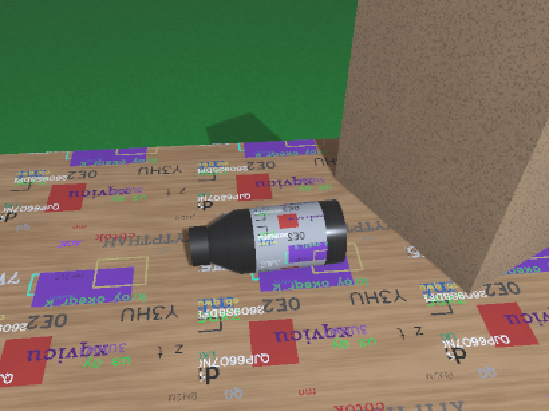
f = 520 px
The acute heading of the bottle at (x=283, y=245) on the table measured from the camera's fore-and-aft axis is 79 degrees.
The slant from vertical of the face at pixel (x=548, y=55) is 0 degrees.
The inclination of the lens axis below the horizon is 42 degrees.
